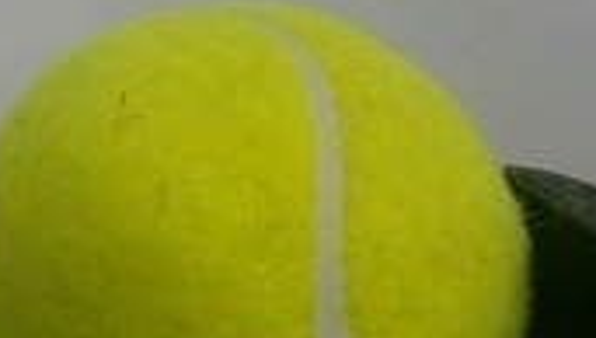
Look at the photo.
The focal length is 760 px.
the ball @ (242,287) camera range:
2.3 inches
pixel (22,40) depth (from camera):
5.4 inches
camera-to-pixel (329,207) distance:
2.5 inches
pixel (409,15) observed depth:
6.1 inches
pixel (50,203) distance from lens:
2.4 inches
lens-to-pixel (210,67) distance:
2.7 inches
